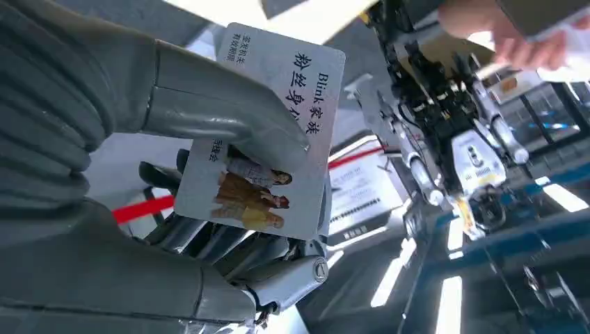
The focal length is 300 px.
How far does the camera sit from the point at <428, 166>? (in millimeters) 1997
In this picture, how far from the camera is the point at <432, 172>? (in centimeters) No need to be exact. 200
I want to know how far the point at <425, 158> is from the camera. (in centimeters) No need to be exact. 201
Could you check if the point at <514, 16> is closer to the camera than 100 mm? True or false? false
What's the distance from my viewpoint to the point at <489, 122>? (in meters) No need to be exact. 1.97
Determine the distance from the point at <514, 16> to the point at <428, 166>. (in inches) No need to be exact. 75
